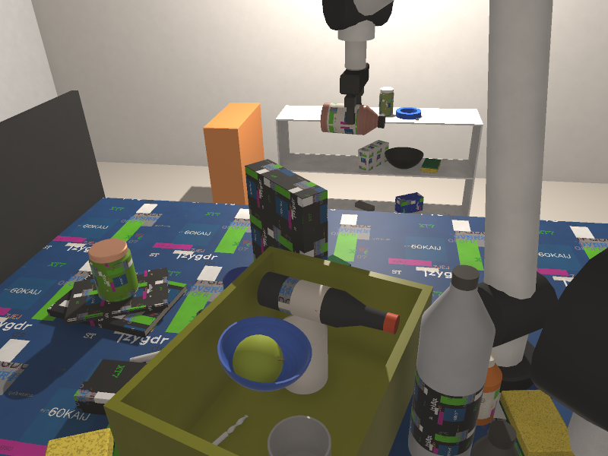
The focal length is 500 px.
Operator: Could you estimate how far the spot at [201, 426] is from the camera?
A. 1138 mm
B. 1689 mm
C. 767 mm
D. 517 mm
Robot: C
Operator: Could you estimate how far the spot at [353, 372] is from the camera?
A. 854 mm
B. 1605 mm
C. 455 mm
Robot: A
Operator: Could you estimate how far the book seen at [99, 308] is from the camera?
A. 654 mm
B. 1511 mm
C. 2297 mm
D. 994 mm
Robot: D
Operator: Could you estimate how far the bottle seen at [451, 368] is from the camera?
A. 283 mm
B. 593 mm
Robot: B
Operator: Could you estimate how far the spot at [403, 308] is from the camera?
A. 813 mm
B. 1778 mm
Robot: A
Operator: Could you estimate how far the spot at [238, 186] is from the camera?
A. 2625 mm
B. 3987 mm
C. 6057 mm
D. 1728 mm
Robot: A
